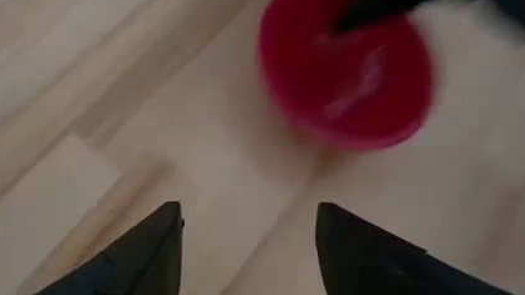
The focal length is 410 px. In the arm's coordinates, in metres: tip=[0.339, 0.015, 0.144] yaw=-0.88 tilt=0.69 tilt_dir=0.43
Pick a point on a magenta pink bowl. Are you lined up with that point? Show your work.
Magenta pink bowl: pixel (349, 63)
Going straight down, the gripper lands at: (186, 260)
Error right in the image ~ 0.100 m
Error up in the image ~ 0.125 m
Image right, in the arm's axes = (cos(yaw), sin(yaw)) = (cos(-0.88), sin(-0.88)) = (0.637, -0.771)
Image up, in the arm's axes = (-sin(yaw), cos(yaw)) = (0.771, 0.637)
Move = error right * image right + error up * image up = 0.100 * (0.637, -0.771) + 0.125 * (0.771, 0.637) = (0.160, 0.003) m
Target = tip + move = (0.339, 0.015) + (0.160, 0.003) = (0.499, 0.018) m
Length of the move = sqrt(0.160**2 + 0.003**2) = 0.160 m
Lined up (within 0.02 m)? 0.160 >= 0.02, so no
